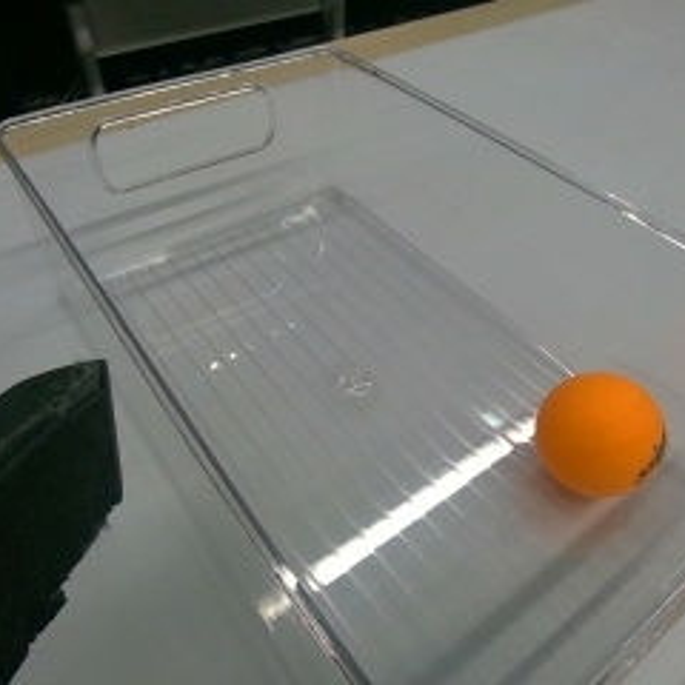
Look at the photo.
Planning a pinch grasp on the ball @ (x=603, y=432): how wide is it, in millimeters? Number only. 40
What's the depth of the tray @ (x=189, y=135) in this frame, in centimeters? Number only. 39.7
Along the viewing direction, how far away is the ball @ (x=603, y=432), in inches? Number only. 7.4
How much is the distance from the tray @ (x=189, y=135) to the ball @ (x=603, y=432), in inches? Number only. 12.7
